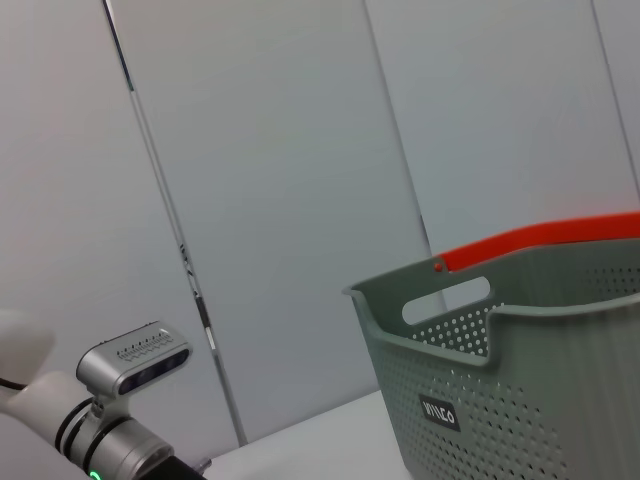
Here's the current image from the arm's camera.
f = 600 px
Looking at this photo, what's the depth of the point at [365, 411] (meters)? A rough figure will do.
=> 0.87 m
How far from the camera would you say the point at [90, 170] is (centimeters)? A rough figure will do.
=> 83 cm
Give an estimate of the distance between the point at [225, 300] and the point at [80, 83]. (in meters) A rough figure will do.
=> 0.36 m
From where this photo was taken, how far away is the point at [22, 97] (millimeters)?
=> 806 mm
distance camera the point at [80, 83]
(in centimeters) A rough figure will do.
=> 83 cm
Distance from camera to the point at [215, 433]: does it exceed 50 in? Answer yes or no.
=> no
